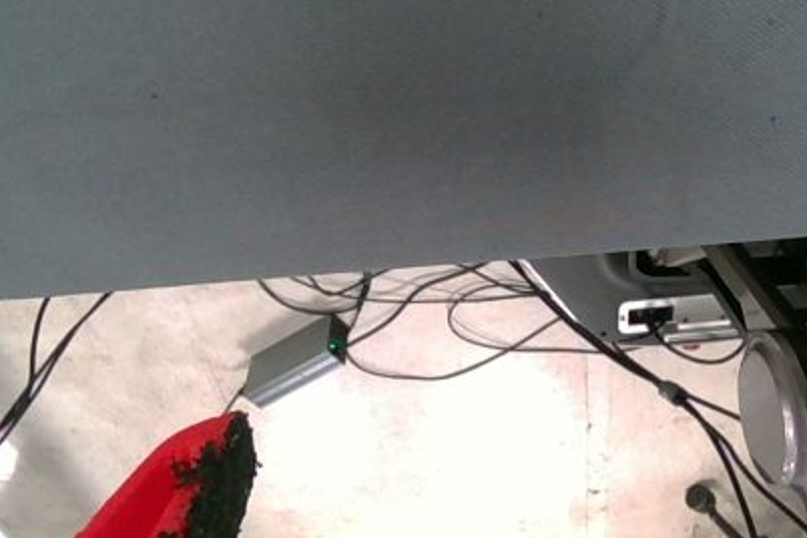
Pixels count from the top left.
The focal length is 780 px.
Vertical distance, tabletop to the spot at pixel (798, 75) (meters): 0.000
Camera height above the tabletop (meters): 0.177
